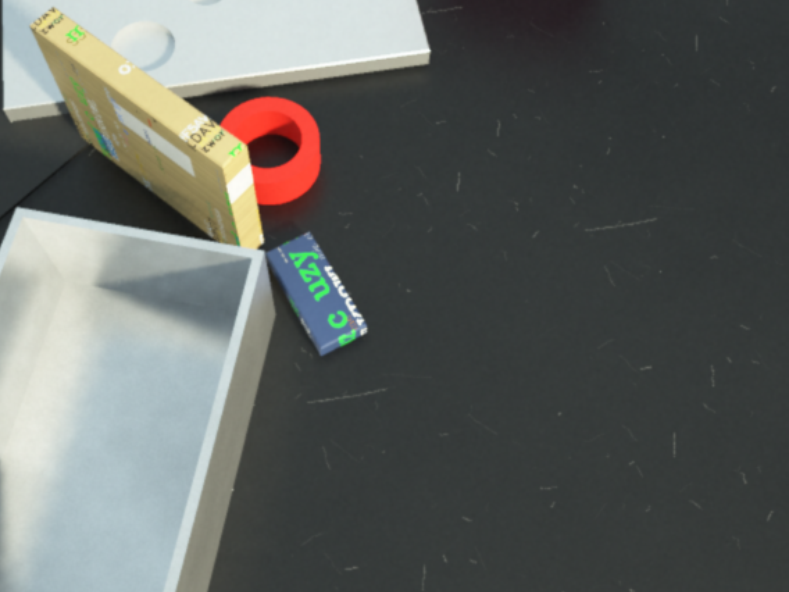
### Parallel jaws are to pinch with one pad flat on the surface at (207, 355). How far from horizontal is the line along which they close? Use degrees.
90°

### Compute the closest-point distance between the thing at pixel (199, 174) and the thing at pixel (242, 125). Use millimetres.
12 mm

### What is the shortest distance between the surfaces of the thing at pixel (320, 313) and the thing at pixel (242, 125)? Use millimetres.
23 mm

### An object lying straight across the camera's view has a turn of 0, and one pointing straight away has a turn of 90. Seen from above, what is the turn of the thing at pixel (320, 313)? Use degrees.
60°

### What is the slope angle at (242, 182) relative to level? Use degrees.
90°

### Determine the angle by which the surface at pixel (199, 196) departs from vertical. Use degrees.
0°

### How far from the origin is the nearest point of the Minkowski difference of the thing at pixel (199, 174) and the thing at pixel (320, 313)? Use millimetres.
6 mm

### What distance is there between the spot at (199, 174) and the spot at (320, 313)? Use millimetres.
80 mm

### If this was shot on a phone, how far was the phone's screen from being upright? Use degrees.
66°

